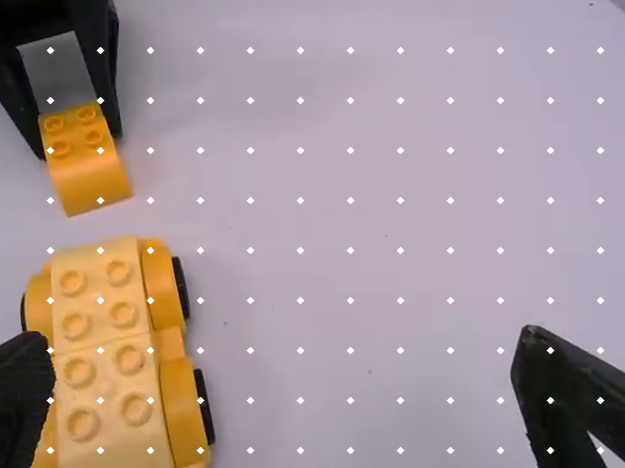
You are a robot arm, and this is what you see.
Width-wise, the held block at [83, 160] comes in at 32 mm.
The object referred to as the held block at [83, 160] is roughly 54 mm long.
